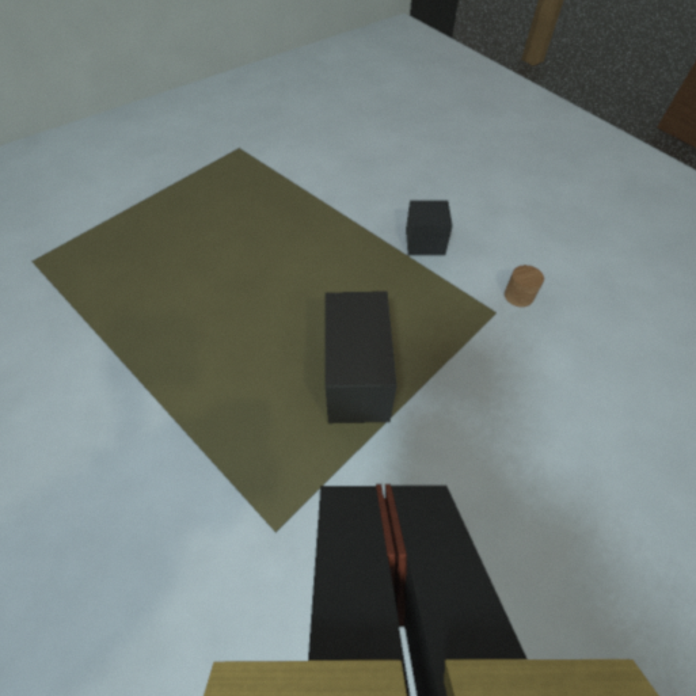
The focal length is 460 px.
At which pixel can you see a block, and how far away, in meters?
[428,227], 0.418 meters

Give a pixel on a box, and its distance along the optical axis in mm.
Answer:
(358, 357), 311 mm

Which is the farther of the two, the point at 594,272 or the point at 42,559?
the point at 594,272

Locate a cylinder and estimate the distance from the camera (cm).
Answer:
[524, 285], 39.1 cm

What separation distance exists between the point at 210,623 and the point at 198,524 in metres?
0.060

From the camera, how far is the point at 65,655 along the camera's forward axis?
0.263 metres

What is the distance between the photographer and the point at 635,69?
6.306ft

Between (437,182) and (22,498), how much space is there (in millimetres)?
474

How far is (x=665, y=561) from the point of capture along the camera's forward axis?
11.60 inches

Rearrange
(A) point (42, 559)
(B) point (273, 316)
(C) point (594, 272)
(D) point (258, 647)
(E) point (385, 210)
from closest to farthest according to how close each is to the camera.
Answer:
(D) point (258, 647) → (A) point (42, 559) → (B) point (273, 316) → (C) point (594, 272) → (E) point (385, 210)

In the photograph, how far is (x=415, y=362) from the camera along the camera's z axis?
1.234ft

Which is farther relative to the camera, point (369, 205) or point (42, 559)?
point (369, 205)

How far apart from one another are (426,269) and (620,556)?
26.8 centimetres

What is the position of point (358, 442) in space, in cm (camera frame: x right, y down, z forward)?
(0.8, 6.9, 33.7)

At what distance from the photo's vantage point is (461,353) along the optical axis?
38.3 centimetres

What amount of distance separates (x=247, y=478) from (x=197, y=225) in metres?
0.274

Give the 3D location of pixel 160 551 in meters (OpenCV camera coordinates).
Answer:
(-0.122, 0.132, 0.296)

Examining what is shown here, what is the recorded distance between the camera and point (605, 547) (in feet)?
0.981

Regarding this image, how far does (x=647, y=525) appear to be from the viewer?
0.307 metres

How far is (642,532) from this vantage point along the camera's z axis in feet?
0.998
